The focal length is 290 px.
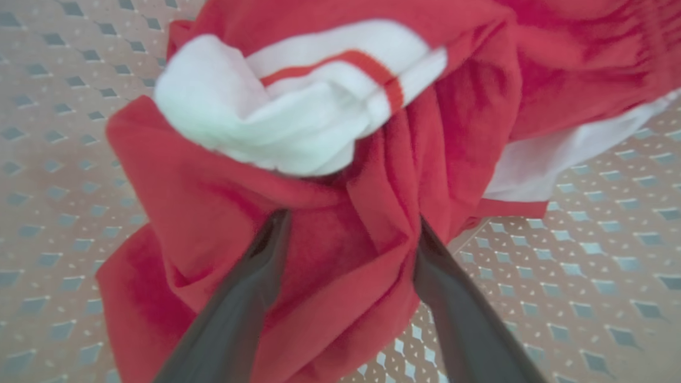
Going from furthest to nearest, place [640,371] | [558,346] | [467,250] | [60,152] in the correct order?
[467,250] → [60,152] → [558,346] → [640,371]

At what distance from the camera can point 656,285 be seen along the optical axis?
0.286 feet

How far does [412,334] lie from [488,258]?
0.056 meters

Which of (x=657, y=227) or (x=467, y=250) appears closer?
(x=657, y=227)

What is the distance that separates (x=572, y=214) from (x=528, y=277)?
35mm

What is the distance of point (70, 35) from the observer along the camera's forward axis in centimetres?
9.7

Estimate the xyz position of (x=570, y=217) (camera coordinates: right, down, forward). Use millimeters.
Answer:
(103, 12, 124)

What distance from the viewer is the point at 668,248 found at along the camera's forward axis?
0.089 metres

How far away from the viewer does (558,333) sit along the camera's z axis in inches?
4.05

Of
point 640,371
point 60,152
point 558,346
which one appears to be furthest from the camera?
point 60,152

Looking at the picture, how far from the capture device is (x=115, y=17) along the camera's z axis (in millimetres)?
106

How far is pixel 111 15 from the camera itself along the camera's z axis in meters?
0.104

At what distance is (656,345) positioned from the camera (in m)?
0.080

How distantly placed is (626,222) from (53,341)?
0.237 meters

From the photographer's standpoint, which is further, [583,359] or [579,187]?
[579,187]

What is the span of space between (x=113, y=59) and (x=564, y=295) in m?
0.209

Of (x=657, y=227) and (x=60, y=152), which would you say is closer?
(x=657, y=227)

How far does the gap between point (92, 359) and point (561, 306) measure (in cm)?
19.7

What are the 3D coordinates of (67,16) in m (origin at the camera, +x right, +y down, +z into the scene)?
(-0.092, -0.059, 0.092)

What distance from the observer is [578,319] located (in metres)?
0.101

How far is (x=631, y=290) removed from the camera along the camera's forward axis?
3.64 inches

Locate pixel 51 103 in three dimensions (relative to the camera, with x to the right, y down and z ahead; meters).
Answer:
(-0.112, -0.034, 0.108)

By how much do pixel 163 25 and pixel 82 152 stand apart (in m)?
0.069
